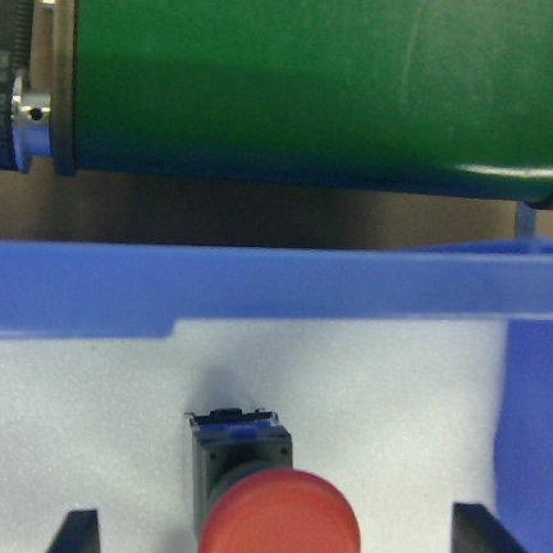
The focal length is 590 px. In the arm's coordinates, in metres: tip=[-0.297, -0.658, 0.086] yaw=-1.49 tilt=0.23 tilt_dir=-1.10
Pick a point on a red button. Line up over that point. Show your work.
Red button: pixel (280, 543)
Spot straight below the gripper: (269, 518)
Gap right in the image ≈ 0.003 m
Gap up in the image ≈ -0.007 m
Image right, in the arm's axes = (cos(yaw), sin(yaw)) = (cos(-1.49), sin(-1.49)) = (0.081, -0.997)
Image up, in the arm's axes = (-sin(yaw), cos(yaw)) = (0.997, 0.081)
Move = gap right × image right + gap up × image up = 0.003 × (0.081, -0.997) + (-0.007) × (0.997, 0.081) = (-0.007, -0.004) m
New position = tip + move = (-0.297, -0.658) + (-0.007, -0.004) = (-0.304, -0.662) m
Distance to move = √((-0.007)² + (-0.004)²) = 0.008 m
Already lined up (within 0.02 m)? 0.008 < 0.02, so yes
